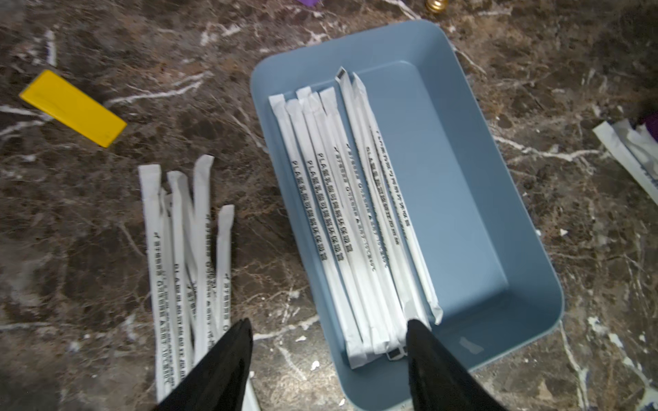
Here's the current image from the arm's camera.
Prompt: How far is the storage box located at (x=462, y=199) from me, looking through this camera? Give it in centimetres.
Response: About 22.9 centimetres from the camera.

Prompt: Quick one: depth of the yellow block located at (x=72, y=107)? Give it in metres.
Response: Around 0.195 metres.

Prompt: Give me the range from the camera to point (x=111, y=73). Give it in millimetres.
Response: 229 millimetres, roughly.

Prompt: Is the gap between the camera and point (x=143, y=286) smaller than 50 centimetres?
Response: Yes

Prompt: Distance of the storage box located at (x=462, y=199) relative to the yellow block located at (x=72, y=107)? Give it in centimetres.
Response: 36.0 centimetres or so.

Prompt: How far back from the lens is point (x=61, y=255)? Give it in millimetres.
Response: Approximately 197 millimetres.

